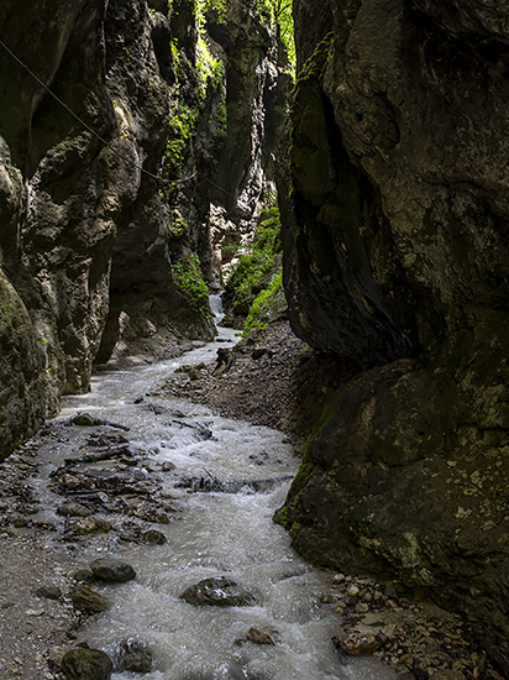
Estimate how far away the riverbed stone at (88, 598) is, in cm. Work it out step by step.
Opposite edges: (73, 590), (108, 609)
Real span ≈ 31.7 cm
Apparent span = √((108 - 73)² + (609 - 590)²) = 40 px
Focal length ≈ 570 px
Depth = focal length × real span / apparent span = 570 × 31.7 / 40 = 451.7 cm
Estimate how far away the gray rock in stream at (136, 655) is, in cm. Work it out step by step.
Opposite edges: (116, 657), (152, 657)
Real span ≈ 25.0 cm
Apparent span = 152 - 116 = 36 px
Depth = focal length × real span / apparent span = 570 × 25.0 / 36 = 395.8 cm
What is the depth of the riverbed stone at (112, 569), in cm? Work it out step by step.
Opposite edges: (90, 570), (135, 570)
Real span ≈ 38.2 cm
Apparent span = 135 - 90 = 45 px
Depth = focal length × real span / apparent span = 570 × 38.2 / 45 = 483.9 cm
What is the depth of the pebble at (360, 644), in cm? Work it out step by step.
Opposite edges: (336, 645), (379, 640)
Real span ≈ 31.1 cm
Apparent span = √((379 - 336)² + (645 - 640)²) = 43 px
Depth = focal length × real span / apparent span = 570 × 31.1 / 43 = 412.3 cm
